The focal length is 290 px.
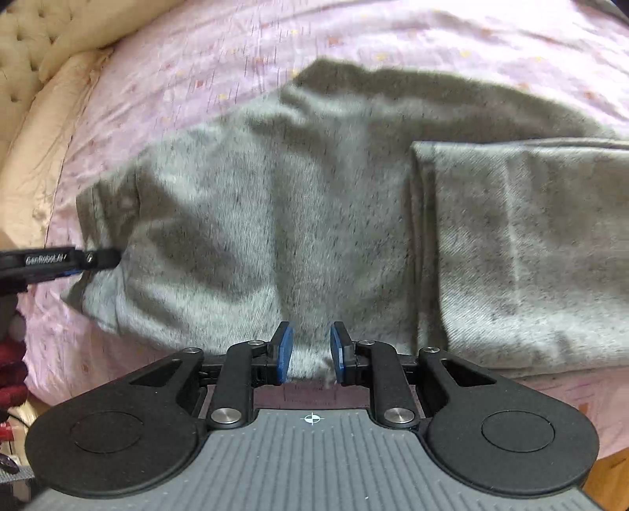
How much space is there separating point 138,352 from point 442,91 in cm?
33.5

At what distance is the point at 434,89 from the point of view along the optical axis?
0.174 meters

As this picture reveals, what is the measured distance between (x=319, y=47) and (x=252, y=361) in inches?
11.71

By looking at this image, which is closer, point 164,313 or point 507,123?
point 507,123

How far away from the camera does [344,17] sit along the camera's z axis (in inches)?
9.66

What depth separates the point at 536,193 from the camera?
14.9 centimetres

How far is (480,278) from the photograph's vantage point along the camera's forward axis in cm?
15.3

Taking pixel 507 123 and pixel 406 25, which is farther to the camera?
pixel 406 25

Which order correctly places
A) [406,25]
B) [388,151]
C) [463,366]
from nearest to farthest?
[463,366], [388,151], [406,25]

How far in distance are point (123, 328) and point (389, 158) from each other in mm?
246

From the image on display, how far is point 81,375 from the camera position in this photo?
0.838 ft

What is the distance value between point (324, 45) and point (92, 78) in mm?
678

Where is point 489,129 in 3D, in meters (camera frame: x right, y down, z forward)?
(0.123, -0.092, 0.159)

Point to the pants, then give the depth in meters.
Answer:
(275, 220), 0.193 meters

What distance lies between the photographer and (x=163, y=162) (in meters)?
0.208

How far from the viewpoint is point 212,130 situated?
0.216 meters

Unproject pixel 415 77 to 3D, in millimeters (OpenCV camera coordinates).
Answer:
(79, -140, 179)

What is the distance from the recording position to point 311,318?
0.591 ft
